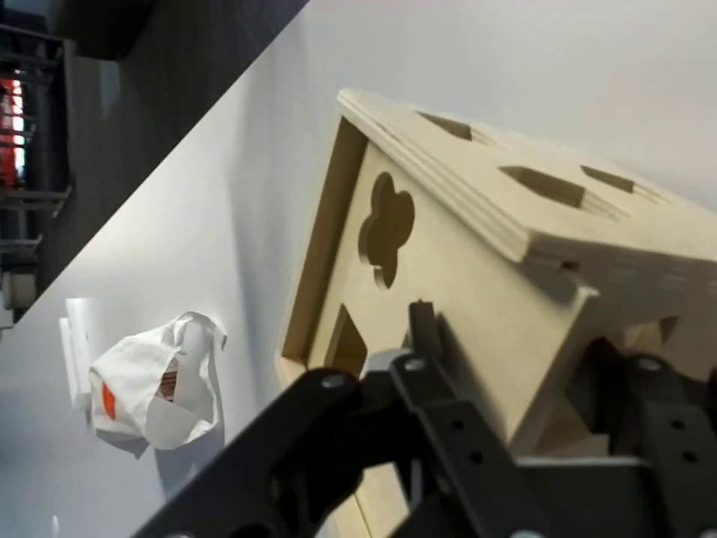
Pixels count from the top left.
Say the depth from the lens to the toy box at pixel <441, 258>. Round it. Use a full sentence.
In this image, the depth of the toy box at pixel <441, 258> is roughly 6 inches.
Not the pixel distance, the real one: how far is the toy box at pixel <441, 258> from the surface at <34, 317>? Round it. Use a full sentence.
The segment joining the toy box at pixel <441, 258> and the surface at <34, 317> has a length of 73 inches.
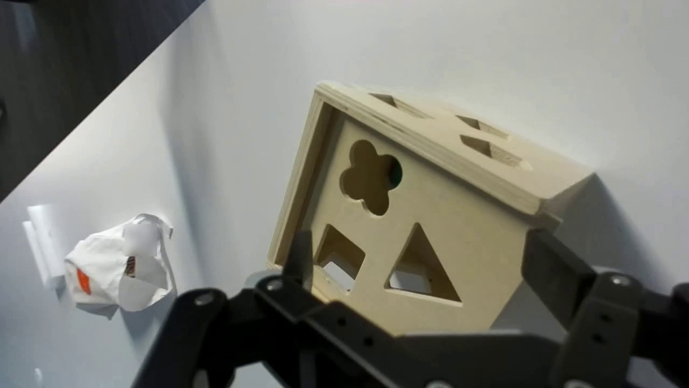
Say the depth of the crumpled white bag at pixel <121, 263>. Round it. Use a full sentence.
In this image, the depth of the crumpled white bag at pixel <121, 263> is roughly 26 inches.
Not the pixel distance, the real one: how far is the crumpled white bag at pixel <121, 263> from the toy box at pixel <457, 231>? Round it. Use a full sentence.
The segment joining the crumpled white bag at pixel <121, 263> and the toy box at pixel <457, 231> has a length of 25 inches.
